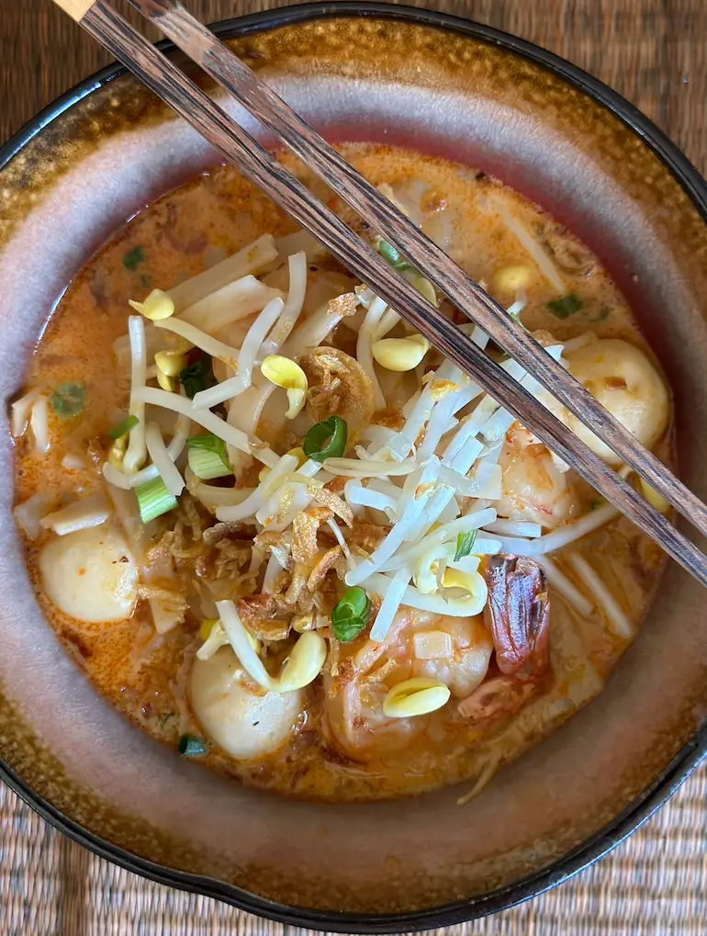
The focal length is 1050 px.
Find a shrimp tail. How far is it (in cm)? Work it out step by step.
Pixel: (512, 639)
Endpoints: (499, 716), (523, 557)
Size in pixels = sqrt((523 - 499)^2 + (716 - 557)^2) = 161 px
Real size ≈ 4.0 cm
Distance = focal length * real size / size in pixels = 1050 * 4.0 / 161 = 26.1 cm
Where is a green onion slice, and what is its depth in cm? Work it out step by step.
Pixel: (351, 614)
Endpoints: (341, 641), (361, 588)
Size in pixels = sqrt((361 - 341)^2 + (641 - 588)^2) = 57 px
Real size ≈ 1.3 cm
Distance = focal length * real size / size in pixels = 1050 * 1.3 / 57 = 23.9 cm
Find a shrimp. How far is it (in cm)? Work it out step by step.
Pixel: (398, 667)
Endpoints: (329, 732), (482, 618)
Size in pixels = sqrt((482 - 329)^2 + (732 - 618)^2) = 191 px
Real size ≈ 4.7 cm
Distance = focal length * real size / size in pixels = 1050 * 4.7 / 191 = 25.8 cm
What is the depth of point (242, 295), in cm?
25.2
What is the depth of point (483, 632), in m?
0.26
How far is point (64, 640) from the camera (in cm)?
26.5
